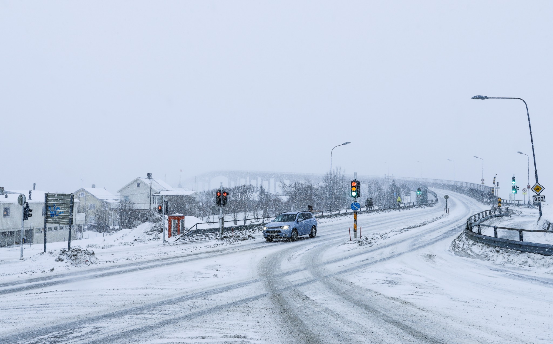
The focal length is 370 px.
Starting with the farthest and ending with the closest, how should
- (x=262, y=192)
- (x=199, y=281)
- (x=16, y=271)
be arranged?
(x=262, y=192) → (x=16, y=271) → (x=199, y=281)

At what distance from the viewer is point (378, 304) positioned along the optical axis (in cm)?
802

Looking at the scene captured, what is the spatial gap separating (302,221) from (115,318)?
17.2m

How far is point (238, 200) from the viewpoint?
218ft

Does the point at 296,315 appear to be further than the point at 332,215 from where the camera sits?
No

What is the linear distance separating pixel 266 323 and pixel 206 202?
242 ft

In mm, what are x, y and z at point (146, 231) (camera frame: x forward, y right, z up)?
(33719, -11960, -5464)

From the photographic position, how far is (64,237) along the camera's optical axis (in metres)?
53.2

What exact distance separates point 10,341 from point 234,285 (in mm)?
5210

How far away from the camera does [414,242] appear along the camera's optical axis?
2047cm

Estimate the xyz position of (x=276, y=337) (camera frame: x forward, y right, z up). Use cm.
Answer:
(589, 0, -266)

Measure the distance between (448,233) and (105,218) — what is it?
6049 cm

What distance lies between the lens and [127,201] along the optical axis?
74.4 metres

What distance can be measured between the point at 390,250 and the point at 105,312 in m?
13.3

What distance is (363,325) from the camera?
655 centimetres

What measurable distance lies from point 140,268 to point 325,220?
26.6 m

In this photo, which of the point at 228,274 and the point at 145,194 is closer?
the point at 228,274

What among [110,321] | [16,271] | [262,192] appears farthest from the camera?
[262,192]

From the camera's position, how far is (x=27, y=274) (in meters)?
12.2

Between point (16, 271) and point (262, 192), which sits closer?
point (16, 271)

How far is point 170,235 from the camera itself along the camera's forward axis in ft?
88.8

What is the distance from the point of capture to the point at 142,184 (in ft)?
242

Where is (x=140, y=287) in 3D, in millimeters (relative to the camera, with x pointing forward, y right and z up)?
(9695, -3604, -3067)
